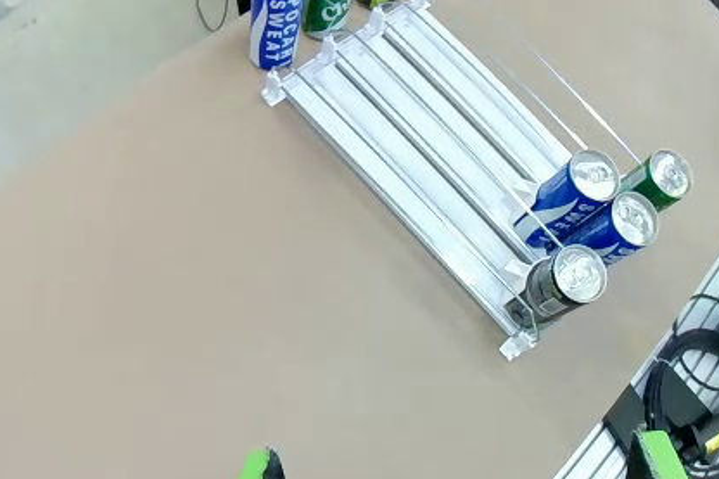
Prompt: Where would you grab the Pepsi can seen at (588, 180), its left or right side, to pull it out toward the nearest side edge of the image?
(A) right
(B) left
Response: A

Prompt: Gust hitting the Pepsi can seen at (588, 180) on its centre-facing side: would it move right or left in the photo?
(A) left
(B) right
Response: B

